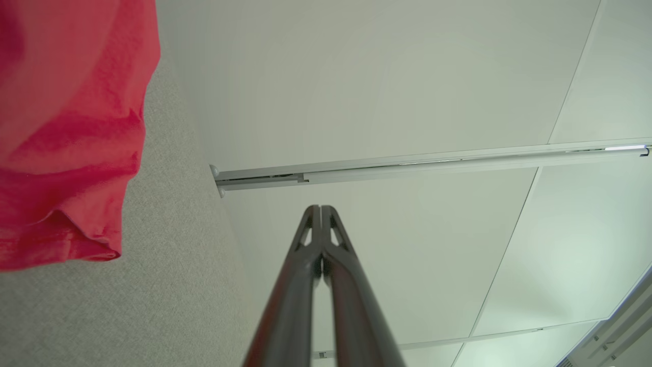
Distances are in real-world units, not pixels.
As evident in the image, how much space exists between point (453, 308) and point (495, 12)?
1.142 m

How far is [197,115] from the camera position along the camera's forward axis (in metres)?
0.633

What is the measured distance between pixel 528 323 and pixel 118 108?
1.748 metres

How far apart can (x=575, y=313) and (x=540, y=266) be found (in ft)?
1.847

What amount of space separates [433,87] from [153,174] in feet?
2.179

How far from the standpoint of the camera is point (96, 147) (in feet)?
0.492

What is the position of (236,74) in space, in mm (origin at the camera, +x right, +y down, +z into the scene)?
(-214, -286, 595)

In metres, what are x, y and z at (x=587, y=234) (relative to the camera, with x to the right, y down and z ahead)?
(1.023, 0.160, 0.929)

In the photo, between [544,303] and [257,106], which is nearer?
[257,106]

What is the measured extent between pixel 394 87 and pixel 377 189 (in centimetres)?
30.3

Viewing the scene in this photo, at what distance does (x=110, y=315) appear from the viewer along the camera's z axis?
0.571 ft

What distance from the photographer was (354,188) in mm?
797

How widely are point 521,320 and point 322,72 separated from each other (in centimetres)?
149.1

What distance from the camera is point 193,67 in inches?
22.72

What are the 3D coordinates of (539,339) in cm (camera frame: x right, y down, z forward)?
(114.3, 78.5, 127.7)

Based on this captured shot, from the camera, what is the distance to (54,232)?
0.122 metres

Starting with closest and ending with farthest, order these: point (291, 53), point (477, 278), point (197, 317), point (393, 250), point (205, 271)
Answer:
point (197, 317) → point (205, 271) → point (291, 53) → point (393, 250) → point (477, 278)

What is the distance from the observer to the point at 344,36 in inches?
22.69

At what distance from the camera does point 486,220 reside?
0.892 m

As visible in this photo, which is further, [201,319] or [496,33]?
[496,33]

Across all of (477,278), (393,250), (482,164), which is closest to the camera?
(482,164)

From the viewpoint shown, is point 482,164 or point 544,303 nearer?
point 482,164

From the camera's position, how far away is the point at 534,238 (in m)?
0.917
